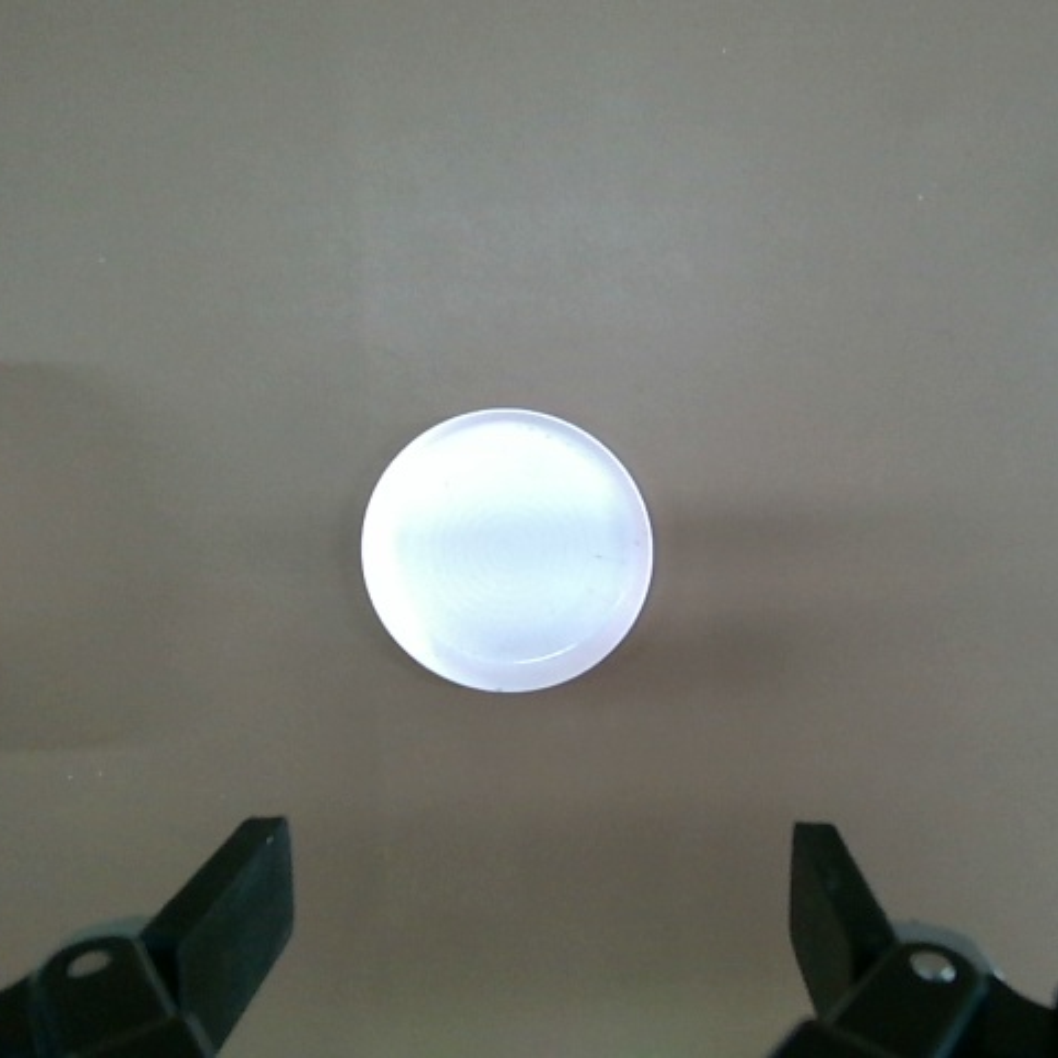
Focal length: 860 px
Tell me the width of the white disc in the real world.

18.4 centimetres

